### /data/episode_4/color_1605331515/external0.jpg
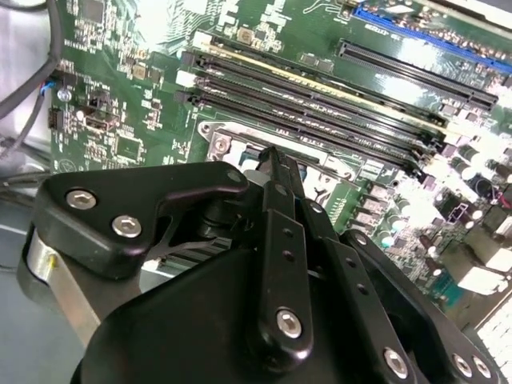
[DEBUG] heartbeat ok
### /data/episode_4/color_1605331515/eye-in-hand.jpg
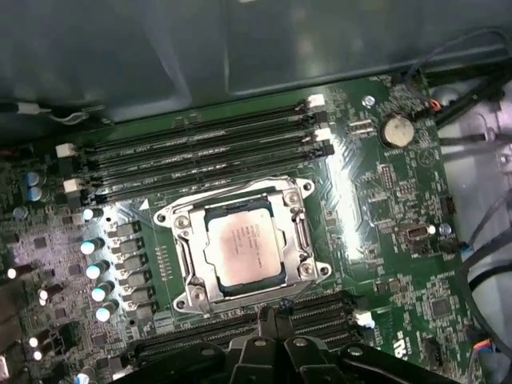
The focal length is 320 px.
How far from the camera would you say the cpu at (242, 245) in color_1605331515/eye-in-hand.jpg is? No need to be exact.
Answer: 0.20 m.
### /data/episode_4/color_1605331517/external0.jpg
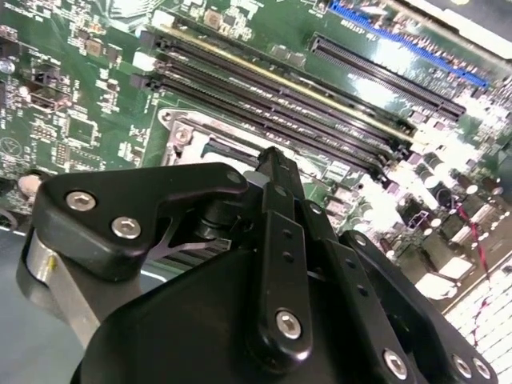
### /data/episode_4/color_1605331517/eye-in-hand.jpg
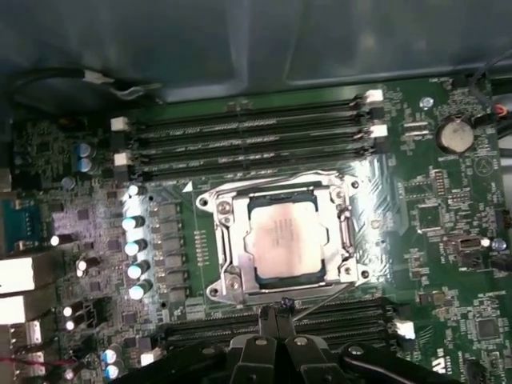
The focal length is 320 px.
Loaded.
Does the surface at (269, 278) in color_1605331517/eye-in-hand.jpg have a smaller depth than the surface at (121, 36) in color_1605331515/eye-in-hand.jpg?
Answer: No.
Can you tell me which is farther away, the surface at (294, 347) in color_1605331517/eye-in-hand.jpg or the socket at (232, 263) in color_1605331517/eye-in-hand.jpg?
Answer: The socket at (232, 263) in color_1605331517/eye-in-hand.jpg.
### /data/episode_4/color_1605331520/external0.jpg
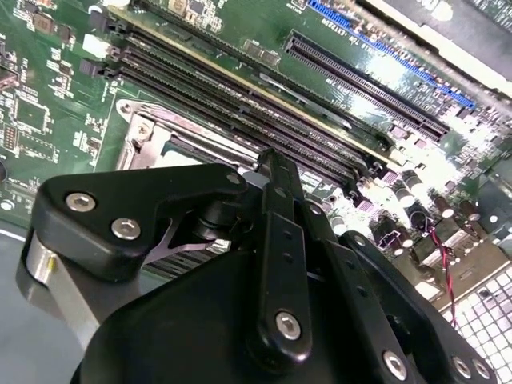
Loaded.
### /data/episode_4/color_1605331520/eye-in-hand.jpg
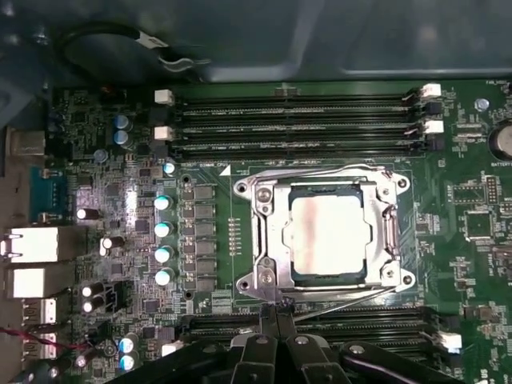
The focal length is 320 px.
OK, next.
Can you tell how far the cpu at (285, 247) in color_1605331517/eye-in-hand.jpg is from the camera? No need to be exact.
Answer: 0.19 m.
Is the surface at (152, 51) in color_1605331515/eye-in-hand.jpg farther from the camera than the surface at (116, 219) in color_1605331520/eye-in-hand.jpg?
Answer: No.
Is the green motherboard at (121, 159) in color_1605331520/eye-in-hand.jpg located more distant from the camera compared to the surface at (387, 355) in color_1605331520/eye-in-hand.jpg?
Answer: Yes.
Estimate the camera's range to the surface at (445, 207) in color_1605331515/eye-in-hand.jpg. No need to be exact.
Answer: 0.21 m.
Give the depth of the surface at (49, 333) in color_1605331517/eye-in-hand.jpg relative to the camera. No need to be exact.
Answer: 0.19 m.
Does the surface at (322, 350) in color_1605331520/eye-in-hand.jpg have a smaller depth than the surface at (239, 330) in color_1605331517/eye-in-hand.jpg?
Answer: Yes.
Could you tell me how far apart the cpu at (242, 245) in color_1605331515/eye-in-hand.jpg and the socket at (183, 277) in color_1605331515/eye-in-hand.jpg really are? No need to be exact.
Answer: 0.04 m.
